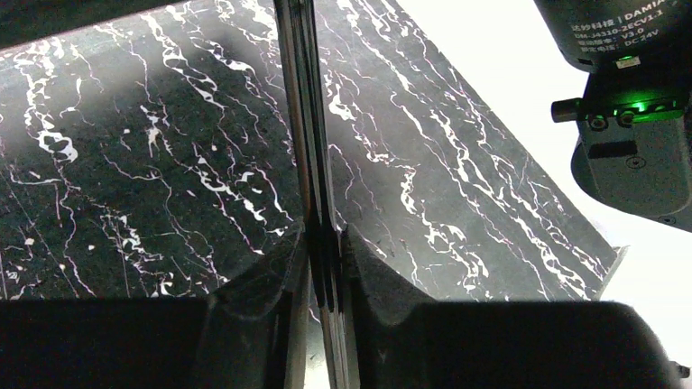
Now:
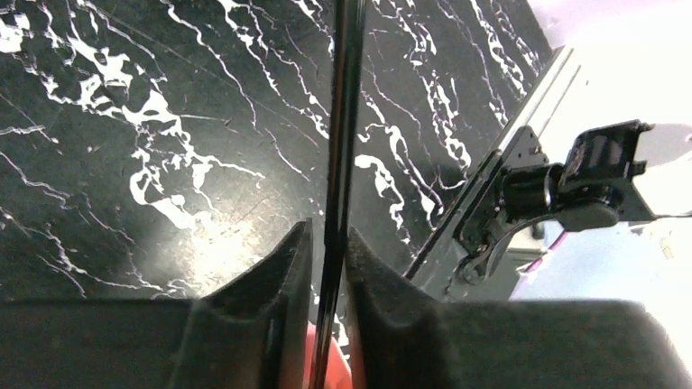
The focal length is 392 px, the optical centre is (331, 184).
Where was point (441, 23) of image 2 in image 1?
[492, 249]
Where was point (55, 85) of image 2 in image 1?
hidden
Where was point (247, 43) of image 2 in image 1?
hidden
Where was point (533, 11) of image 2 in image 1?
[588, 218]
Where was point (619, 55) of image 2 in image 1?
out of view
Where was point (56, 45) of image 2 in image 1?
hidden
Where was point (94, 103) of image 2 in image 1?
hidden
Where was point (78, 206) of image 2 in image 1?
out of view
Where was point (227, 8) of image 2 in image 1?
hidden
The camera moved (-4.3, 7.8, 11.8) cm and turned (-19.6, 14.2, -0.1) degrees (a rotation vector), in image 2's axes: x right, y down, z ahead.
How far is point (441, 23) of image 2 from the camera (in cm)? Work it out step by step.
Same point in image 1: (492, 249)
Lens distortion: small
With the camera's turn undone = (492, 249) rotated by (19.6, -14.2, 0.1) degrees = (386, 113)
Disparity in y = 113 − 23 = 90 px
Pixels from centre = 113 − 184 = -71 px
Depth = (focal length × move down − pixels from centre × move ahead) ÷ disparity = (392 × 7.8 − (-71) × 11.8) ÷ 90 = (3057.6 − (-837.8)) ÷ 90 = 3895.4 ÷ 90 = 43.3 cm
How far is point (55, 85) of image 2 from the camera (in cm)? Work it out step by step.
Same point in image 1: hidden, so can't triangulate
Estimated depth ≈ 22.7 cm
